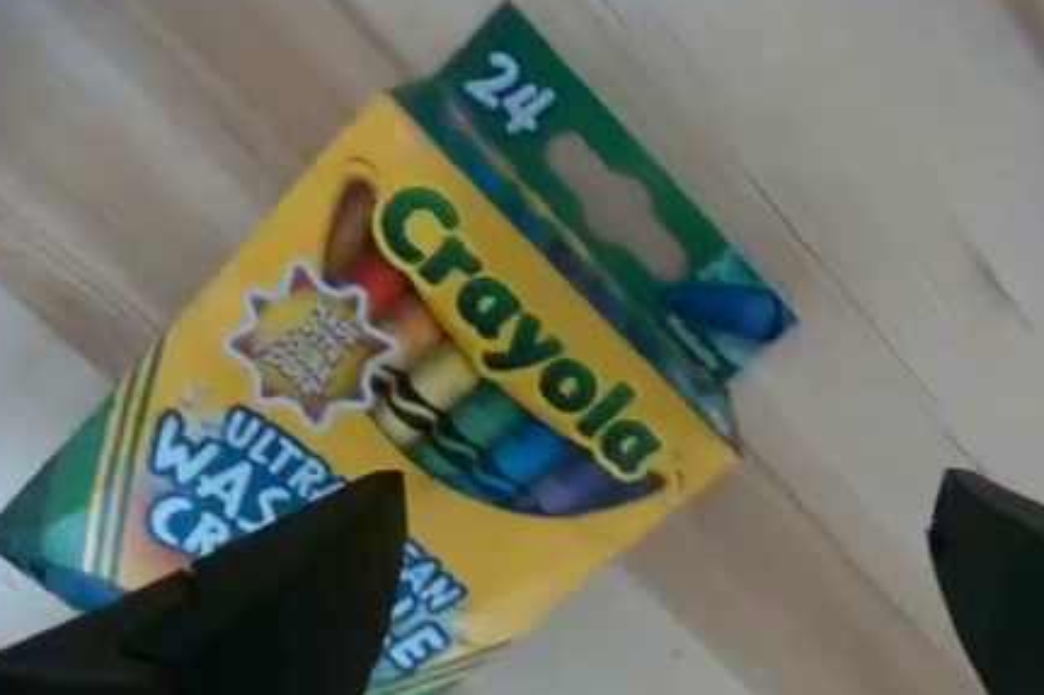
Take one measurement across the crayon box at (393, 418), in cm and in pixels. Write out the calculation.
True size ≈ 7.0 cm
Opposite edges: (234, 260), (567, 592)
Size in the image = sqrt((567 - 234)^2 + (592 - 260)^2) = 470 px
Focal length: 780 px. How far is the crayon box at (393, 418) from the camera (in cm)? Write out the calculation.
Depth = focal length * true size / size in the image = 780 * 7.0 / 470 = 11.6 cm
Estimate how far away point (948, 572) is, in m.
0.100
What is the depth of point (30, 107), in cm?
13.2
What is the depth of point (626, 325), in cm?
11.9
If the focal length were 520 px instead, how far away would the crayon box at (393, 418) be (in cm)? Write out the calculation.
Depth = focal length * true size / size in the image = 520 * 7.0 / 470 = 7.7 cm
